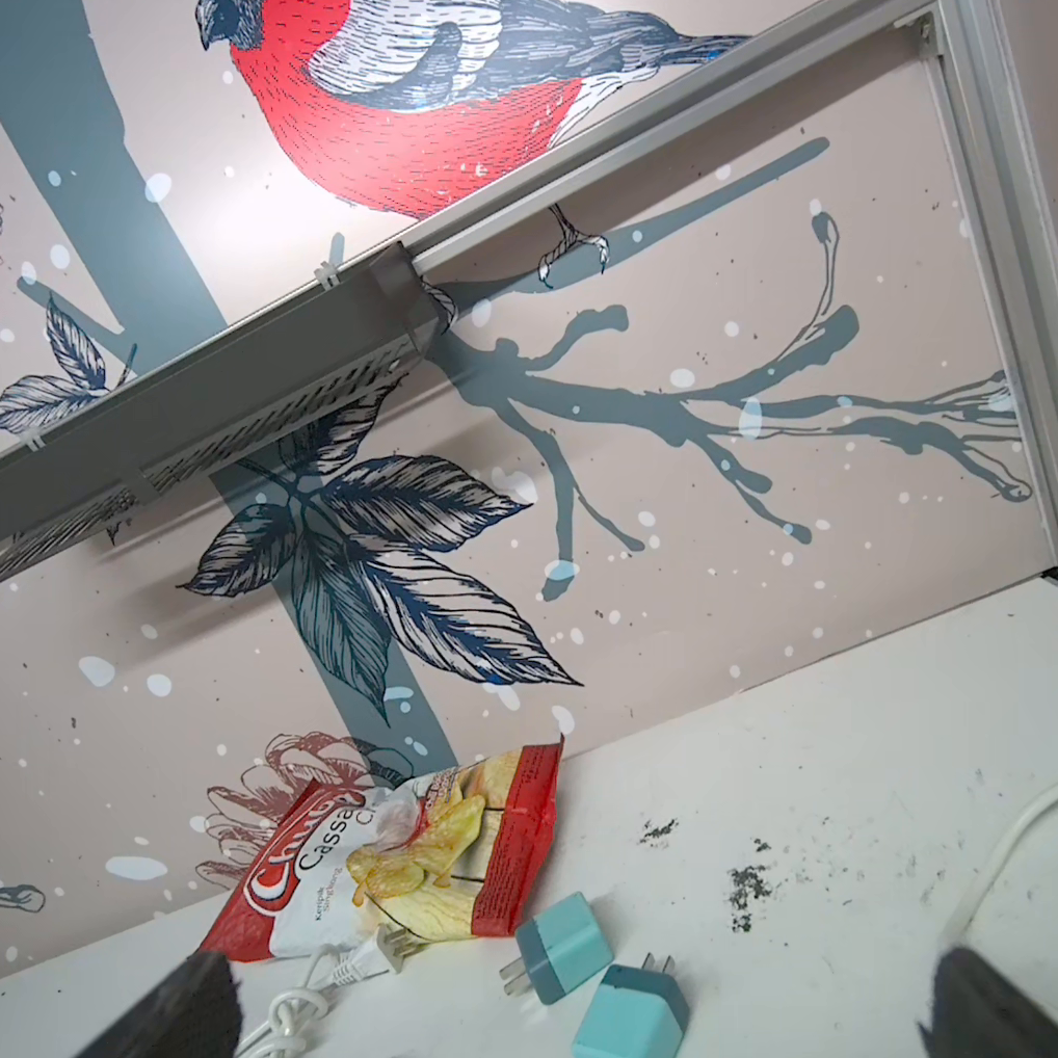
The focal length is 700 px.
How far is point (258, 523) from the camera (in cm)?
63.5
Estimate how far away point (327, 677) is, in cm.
66.9
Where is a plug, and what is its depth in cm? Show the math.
Location: (561, 942)
Edge pixels: (505, 982), (599, 926)
Apparent size = sqrt((599 - 505)^2 + (982 - 926)^2) = 109 px
True size ≈ 6.4 cm
Distance from the camera = focal length * true size / apparent size = 700 * 6.4 / 109 = 41.1 cm
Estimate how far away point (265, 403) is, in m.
0.44
